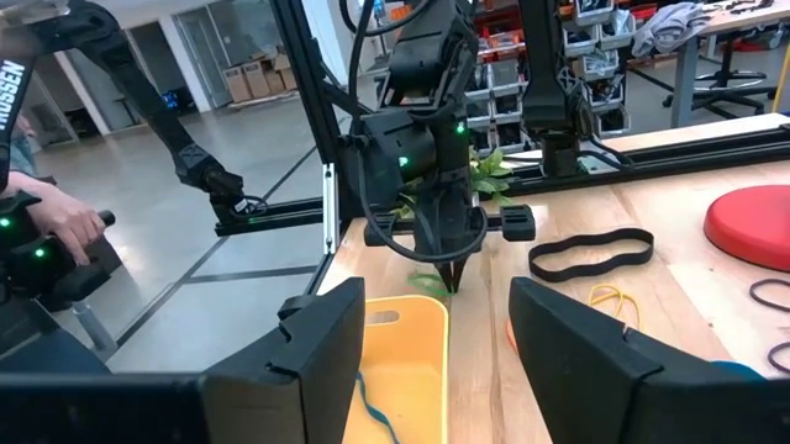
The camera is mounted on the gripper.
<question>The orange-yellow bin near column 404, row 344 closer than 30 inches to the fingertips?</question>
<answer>yes</answer>
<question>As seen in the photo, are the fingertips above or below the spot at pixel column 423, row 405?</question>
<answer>above</answer>
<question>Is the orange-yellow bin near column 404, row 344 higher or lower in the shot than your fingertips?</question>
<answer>lower</answer>
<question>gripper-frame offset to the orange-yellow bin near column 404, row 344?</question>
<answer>0.2 inches left, 7.2 inches down, 8.6 inches forward</answer>
